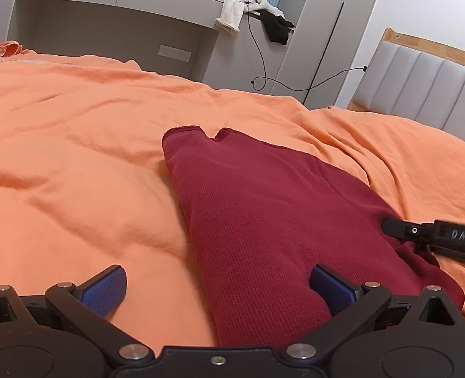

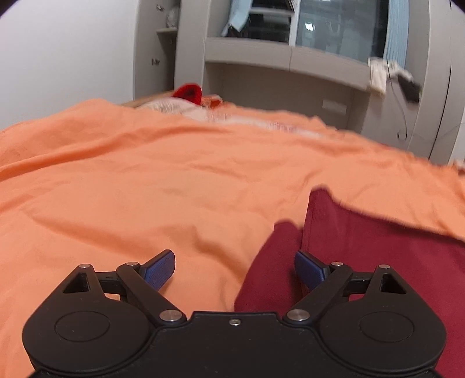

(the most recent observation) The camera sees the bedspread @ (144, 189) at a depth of 262 mm.
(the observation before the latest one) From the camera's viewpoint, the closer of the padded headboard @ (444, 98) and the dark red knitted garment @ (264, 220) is the dark red knitted garment.
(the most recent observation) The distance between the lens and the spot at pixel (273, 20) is 1726 mm.
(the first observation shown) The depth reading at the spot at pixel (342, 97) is 1978 mm.
